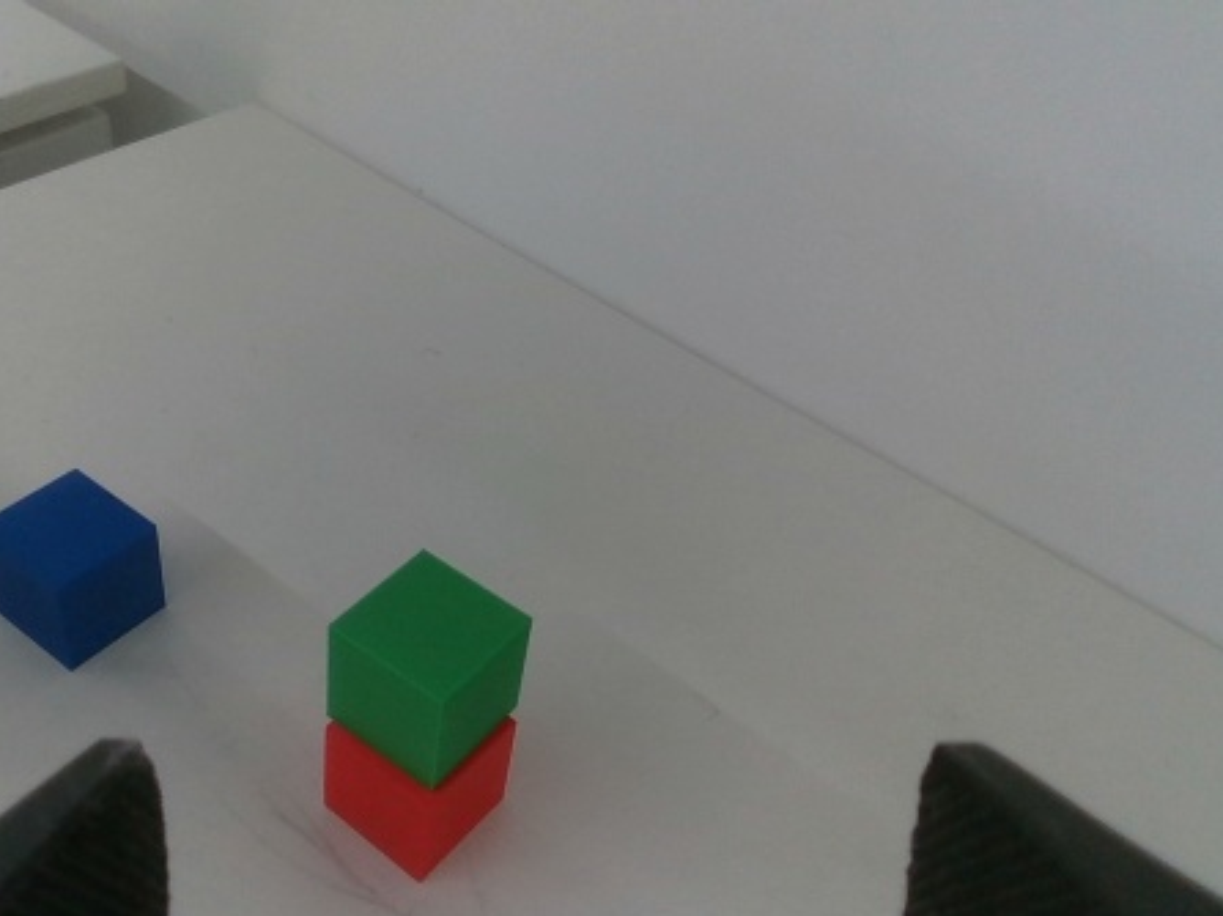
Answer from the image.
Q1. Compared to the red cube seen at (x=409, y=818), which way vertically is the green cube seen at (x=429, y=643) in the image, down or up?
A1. Up

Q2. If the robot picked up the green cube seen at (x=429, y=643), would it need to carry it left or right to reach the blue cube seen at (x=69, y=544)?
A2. Left

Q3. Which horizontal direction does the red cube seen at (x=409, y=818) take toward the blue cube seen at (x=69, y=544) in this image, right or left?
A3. Left

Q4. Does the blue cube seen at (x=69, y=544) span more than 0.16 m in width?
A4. No

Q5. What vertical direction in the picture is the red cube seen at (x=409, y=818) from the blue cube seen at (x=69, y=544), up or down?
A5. Down

